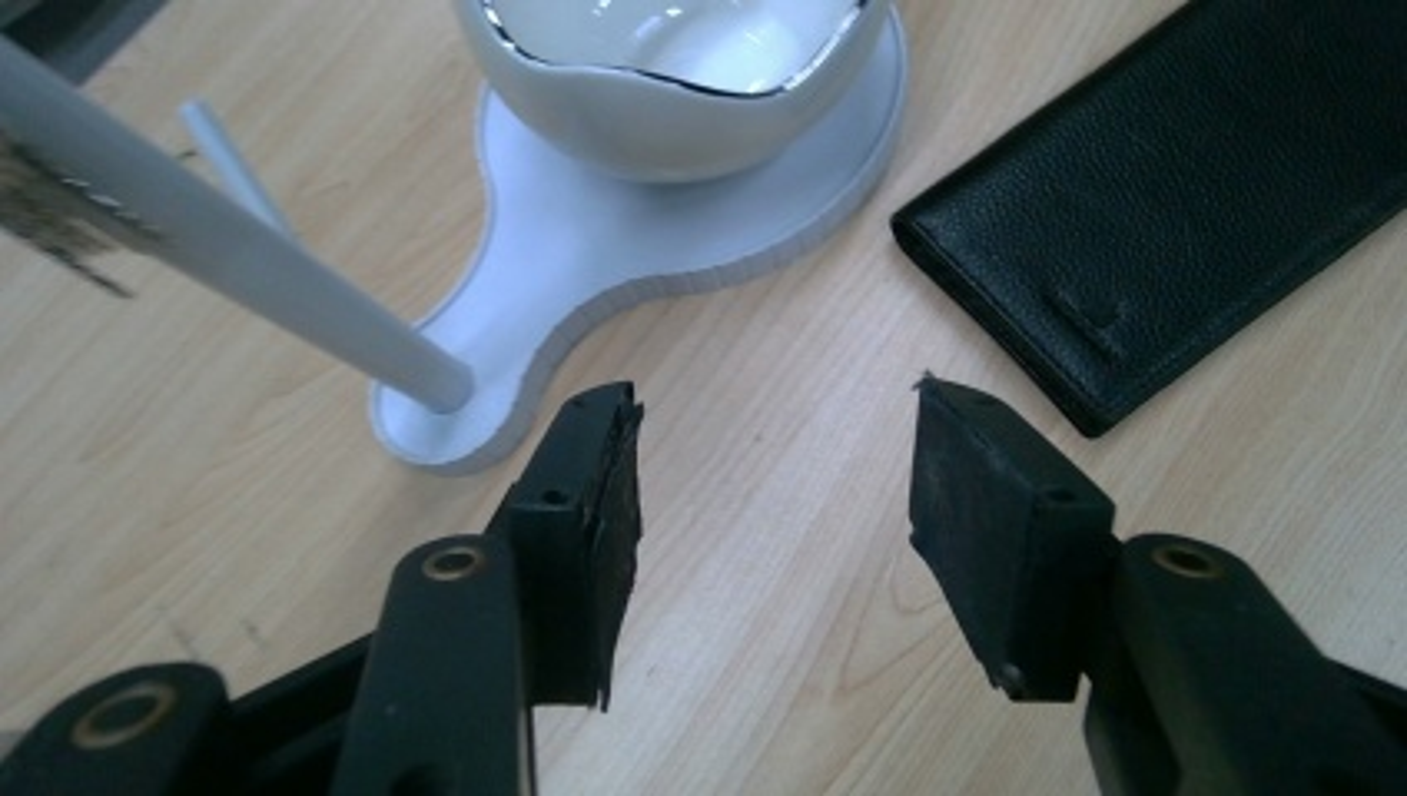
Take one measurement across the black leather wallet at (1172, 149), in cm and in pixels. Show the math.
Actual size ≈ 9.3 cm
Edges: (1109, 65), (1282, 295)
Apparent size = √((1282 − 1109)² + (295 − 65)²) = 288 px
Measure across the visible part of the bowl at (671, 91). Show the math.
Actual size ≈ 10.1 cm
Edges: (496, 91), (841, 91)
Apparent size = 841 − 496 = 345 px
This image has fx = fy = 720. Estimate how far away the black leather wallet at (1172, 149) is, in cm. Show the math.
Distance = focal length × actual size ÷ apparent size = 720 × 9.3 ÷ 288 = 23.3 cm
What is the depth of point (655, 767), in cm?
21.0
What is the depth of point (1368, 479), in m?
0.197
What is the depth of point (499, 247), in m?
0.269
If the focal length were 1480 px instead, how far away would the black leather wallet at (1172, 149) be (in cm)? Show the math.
Distance = focal length × actual size ÷ apparent size = 1480 × 9.3 ÷ 288 = 47.8 cm
